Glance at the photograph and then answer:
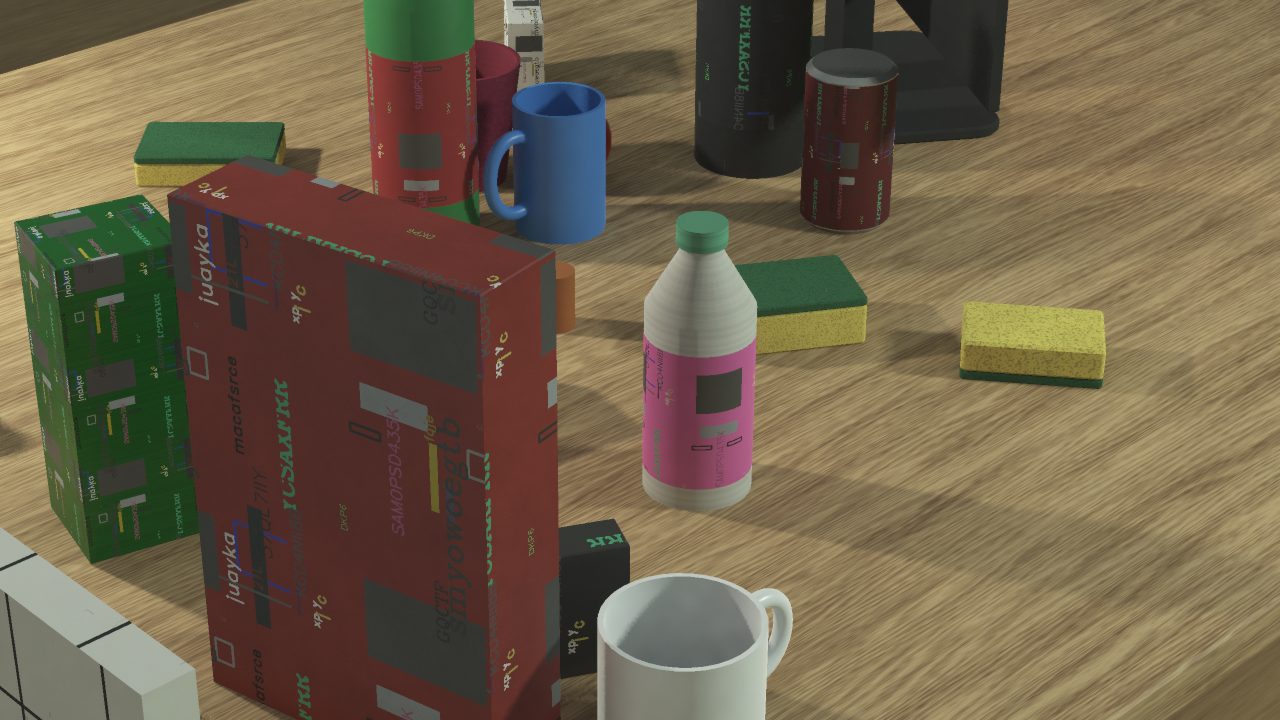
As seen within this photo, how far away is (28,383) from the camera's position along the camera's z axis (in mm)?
1556

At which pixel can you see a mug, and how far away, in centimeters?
(553, 164), 171.0 centimeters

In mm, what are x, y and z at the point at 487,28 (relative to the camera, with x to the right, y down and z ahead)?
(-134, -292, 2120)

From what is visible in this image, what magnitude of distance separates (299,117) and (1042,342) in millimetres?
685

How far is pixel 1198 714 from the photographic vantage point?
2.460 metres

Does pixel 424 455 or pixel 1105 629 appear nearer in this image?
pixel 424 455

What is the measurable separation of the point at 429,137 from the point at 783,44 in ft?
0.958

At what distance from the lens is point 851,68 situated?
5.630ft

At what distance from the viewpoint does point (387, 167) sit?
1.693m

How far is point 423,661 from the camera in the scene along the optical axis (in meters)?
1.168

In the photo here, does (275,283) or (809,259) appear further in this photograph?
(809,259)

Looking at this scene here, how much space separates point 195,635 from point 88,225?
0.233 metres

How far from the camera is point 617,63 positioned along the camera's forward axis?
2.050 m

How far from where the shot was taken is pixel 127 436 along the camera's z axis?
4.422 ft

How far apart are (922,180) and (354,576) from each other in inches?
31.37

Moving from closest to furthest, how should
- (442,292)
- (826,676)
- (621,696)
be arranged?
(442,292)
(621,696)
(826,676)

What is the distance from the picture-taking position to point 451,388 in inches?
42.53

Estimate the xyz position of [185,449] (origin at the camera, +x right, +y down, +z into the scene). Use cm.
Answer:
(-25.8, 5.1, 137.1)
